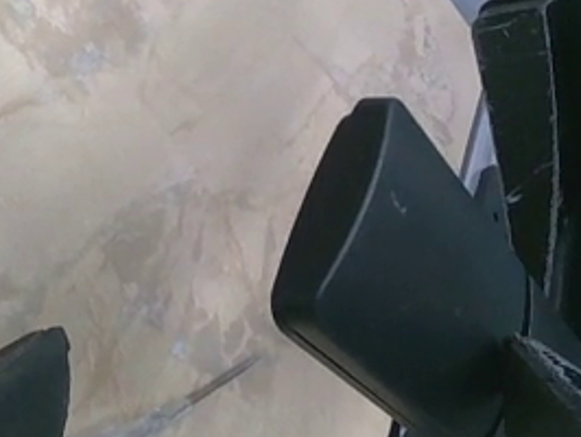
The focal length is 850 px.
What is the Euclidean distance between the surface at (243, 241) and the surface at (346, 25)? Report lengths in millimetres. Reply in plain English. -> The distance of the surface at (243, 241) from the surface at (346, 25) is about 207 mm.
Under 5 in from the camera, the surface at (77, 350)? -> no
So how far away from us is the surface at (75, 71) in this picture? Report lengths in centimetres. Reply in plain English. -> The surface at (75, 71) appears at a camera distance of 36 cm.
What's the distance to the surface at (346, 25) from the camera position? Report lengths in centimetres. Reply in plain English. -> The camera sees the surface at (346, 25) at a depth of 54 cm.
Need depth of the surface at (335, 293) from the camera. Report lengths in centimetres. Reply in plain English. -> The range from the camera to the surface at (335, 293) is 12 cm.
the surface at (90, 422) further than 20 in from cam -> no
